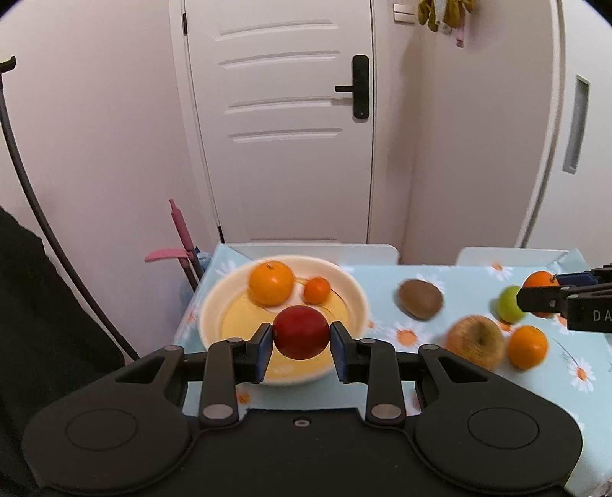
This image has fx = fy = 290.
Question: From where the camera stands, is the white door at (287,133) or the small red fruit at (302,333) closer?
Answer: The small red fruit

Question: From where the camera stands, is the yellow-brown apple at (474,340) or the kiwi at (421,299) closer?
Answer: The yellow-brown apple

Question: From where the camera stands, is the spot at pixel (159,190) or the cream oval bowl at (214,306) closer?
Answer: The cream oval bowl at (214,306)

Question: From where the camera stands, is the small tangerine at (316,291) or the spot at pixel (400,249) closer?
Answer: The small tangerine at (316,291)

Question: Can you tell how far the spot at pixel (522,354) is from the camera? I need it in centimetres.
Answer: 24.8 cm

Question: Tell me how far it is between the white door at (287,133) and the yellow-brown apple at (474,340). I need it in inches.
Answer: 43.8 in

